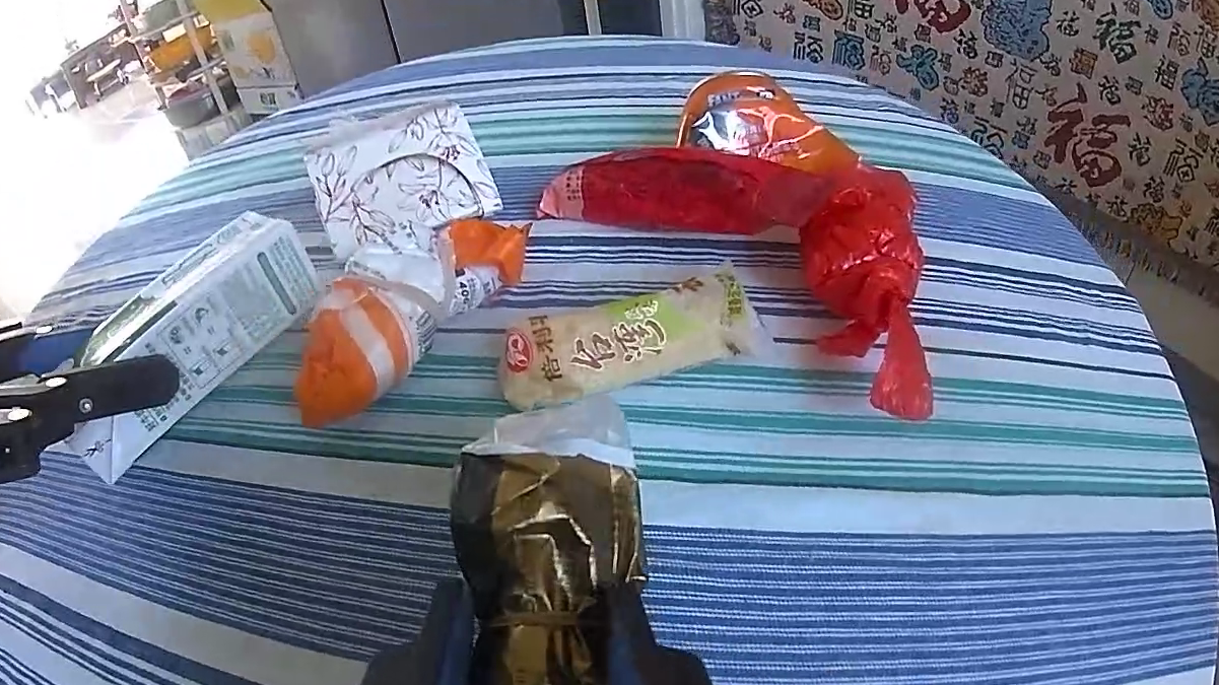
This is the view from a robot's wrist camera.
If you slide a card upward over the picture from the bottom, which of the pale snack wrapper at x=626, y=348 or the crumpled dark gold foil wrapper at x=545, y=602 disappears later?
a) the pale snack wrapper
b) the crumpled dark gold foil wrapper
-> a
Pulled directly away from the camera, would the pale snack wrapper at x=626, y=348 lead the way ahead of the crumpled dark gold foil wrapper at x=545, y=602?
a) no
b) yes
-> b
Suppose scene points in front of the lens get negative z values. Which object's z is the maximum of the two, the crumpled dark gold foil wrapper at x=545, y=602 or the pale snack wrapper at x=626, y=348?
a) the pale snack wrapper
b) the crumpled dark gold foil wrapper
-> b
